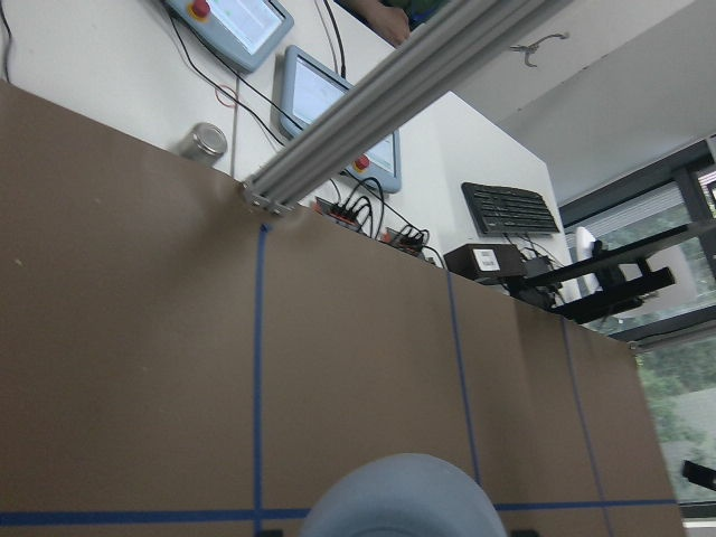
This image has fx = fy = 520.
**Estimate the distance between the camera and the spot at pixel (28, 292). Reply in plain English.**
The spot at pixel (28, 292) lies at roughly 47.5cm from the camera.

**The spot at pixel (208, 101) is how far from the spot at pixel (332, 72)? Reply in plain English.**
The distance from the spot at pixel (332, 72) to the spot at pixel (208, 101) is 32.1cm.

**camera to the spot at pixel (415, 327) distance pls
Reply in plain English.**
The estimated depth of the spot at pixel (415, 327) from the camera is 83.7cm.

**From this vantage point, how far off is the spot at pixel (332, 72)? Reply in plain English.**
Looking through the camera, the spot at pixel (332, 72) is about 106.1cm away.

**is the camera less than 54cm away from the spot at pixel (208, 101)**
No.

**From the camera, how far is the spot at pixel (81, 122)? Reply in plain English.**
The z-distance from the camera to the spot at pixel (81, 122) is 56.7cm.

**What's the camera depth reading for the spot at pixel (145, 480)? Reply in plain English.**
From where the picture was taken, the spot at pixel (145, 480) is about 48.7cm away.

**Is the spot at pixel (367, 210) nearer than 60cm to the camera or not?**
No.

